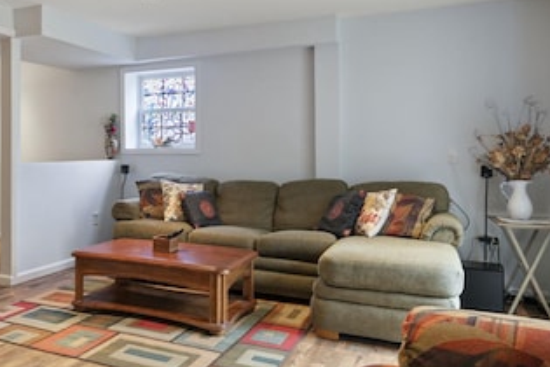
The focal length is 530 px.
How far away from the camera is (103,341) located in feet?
10.5

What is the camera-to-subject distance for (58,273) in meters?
4.83

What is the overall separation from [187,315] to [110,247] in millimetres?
829

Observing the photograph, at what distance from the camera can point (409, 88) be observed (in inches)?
197

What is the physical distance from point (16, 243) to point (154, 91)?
2.42m

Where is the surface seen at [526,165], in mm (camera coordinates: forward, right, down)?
(4274, 1763, -153)

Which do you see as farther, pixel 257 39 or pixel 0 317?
pixel 257 39

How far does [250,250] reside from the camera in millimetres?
4133

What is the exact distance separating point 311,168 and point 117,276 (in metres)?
2.34

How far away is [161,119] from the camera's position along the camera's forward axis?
593 cm

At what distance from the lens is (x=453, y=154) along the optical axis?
4939 mm

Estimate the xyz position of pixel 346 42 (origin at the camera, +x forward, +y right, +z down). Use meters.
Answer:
(5.13, 0.64, -1.34)

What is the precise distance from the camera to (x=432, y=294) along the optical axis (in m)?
3.47

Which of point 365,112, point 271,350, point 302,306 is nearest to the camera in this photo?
point 271,350

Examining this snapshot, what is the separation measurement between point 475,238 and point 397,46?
5.86 feet

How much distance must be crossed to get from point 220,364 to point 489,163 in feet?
9.64

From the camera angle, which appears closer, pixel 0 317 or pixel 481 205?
pixel 0 317

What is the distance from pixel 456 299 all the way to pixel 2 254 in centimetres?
363

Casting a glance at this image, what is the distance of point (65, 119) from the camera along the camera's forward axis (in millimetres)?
6198

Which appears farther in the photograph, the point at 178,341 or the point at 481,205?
the point at 481,205

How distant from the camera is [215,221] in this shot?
499 cm

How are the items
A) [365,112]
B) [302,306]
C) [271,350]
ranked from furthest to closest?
[365,112], [302,306], [271,350]

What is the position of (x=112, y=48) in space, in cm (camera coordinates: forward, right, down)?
(520, -170, -141)
